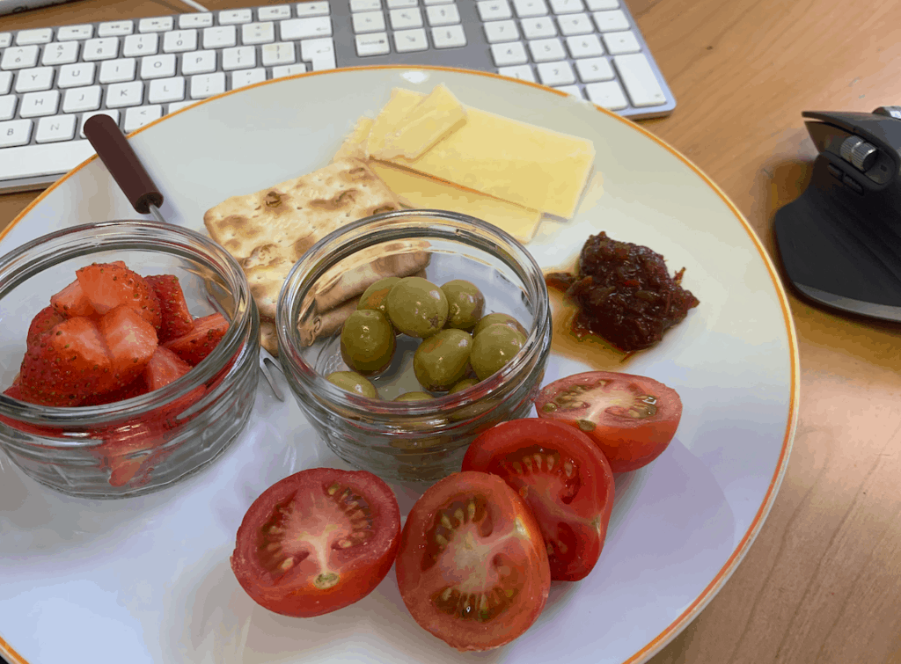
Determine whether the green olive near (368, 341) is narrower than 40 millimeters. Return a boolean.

true

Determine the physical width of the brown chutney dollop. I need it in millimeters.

approx. 38 millimeters

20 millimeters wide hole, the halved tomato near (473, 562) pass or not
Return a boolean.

false

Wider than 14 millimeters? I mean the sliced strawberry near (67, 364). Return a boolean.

true

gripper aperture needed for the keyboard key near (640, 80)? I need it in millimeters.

approx. 17 millimeters

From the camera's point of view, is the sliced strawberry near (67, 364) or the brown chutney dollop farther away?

the brown chutney dollop

